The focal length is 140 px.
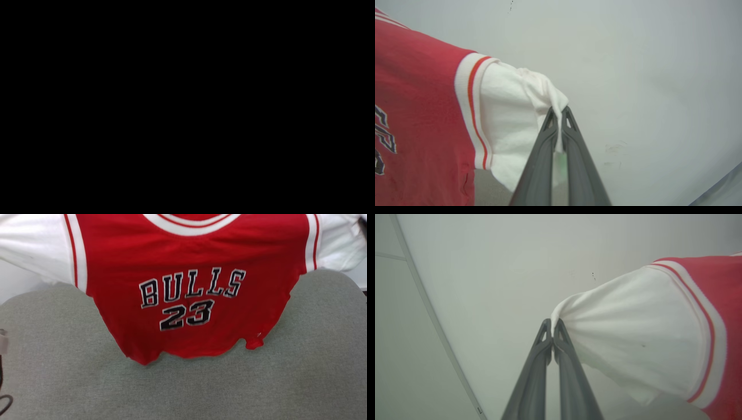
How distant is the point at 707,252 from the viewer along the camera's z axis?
0.550 metres

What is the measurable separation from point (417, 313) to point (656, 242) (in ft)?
3.268

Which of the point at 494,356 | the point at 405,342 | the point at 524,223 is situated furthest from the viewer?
the point at 494,356

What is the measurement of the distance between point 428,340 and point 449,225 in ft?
1.683

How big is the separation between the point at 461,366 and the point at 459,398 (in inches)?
5.66

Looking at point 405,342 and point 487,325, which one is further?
point 487,325

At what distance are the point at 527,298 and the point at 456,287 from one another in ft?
1.114

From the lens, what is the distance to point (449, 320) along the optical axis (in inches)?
26.16

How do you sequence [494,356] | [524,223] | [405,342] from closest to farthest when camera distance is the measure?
[405,342]
[524,223]
[494,356]

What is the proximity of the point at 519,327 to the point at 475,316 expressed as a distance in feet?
0.721

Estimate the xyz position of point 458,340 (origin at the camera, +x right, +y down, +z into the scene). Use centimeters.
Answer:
(-48.0, 13.3, 67.2)

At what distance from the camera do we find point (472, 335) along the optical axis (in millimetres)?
663

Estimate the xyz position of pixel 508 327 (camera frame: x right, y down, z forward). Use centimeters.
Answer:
(-22.6, 6.5, 64.6)

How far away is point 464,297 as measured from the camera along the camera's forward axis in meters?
0.645

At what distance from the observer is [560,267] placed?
0.608 m

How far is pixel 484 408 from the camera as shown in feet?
2.295

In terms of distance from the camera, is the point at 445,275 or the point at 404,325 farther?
the point at 445,275

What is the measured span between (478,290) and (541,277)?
302mm

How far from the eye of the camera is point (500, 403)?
2.254ft

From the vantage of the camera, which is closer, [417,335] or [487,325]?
[417,335]

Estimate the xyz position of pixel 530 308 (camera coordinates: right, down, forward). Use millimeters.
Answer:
(-123, -22, 630)

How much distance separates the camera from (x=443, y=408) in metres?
0.544

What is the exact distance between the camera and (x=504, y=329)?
649 mm
